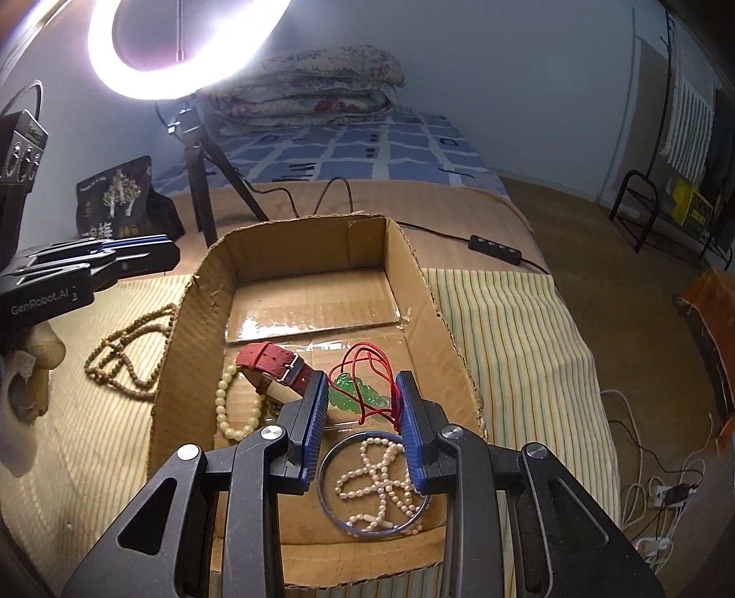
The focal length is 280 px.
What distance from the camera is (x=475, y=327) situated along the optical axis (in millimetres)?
234

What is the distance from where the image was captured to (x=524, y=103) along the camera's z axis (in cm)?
102.2

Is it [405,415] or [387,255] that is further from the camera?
[387,255]

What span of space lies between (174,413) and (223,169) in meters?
0.295

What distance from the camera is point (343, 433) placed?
0.174m

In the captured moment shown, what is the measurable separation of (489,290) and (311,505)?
0.246m

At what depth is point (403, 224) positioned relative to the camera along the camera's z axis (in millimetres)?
356

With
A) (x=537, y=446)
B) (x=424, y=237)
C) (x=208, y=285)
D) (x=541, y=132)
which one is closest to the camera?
(x=537, y=446)

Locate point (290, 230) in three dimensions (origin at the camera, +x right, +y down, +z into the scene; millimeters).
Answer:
(-67, -70, 250)

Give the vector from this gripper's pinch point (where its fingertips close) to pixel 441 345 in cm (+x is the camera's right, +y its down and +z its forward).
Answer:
(4.8, -1.2, 3.9)

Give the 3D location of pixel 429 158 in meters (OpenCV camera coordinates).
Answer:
(0.162, -0.353, 0.602)

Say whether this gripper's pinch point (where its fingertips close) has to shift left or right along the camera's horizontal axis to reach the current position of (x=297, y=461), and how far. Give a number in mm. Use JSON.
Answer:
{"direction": "left", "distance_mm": 19}

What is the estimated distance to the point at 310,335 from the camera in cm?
23.0

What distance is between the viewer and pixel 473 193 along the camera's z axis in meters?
0.442

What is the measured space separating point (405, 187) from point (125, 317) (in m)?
0.457

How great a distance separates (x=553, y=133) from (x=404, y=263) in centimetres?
165.3

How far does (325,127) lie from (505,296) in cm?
89.6

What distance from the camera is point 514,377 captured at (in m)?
0.199

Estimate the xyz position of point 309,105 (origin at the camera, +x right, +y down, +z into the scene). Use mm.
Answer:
(-191, -730, 828)

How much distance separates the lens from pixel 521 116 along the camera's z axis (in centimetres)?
108.4

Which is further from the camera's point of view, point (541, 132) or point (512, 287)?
point (541, 132)

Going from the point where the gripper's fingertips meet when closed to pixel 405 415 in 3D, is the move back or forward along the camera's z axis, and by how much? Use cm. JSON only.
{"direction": "back", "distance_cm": 3.9}

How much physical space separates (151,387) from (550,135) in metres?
1.860

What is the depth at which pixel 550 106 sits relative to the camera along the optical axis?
983 millimetres

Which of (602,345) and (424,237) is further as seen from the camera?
(602,345)

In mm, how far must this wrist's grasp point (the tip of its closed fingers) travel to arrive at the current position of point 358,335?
103

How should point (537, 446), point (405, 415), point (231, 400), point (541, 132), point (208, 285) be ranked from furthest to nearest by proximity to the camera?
point (541, 132) > point (208, 285) > point (231, 400) > point (405, 415) > point (537, 446)
